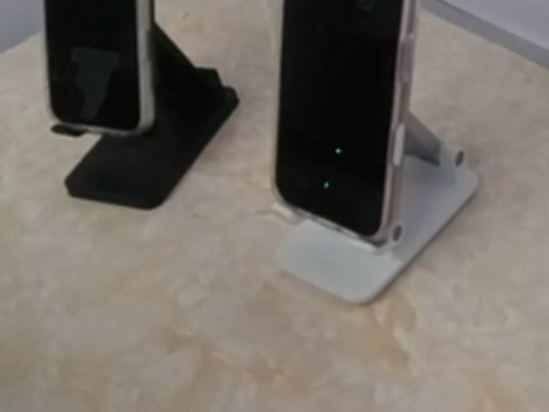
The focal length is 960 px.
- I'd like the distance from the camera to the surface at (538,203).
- The depth is 0.498 metres.
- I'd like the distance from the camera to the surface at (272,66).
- The depth is 0.653 metres.
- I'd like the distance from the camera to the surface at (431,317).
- The depth is 0.456 metres.
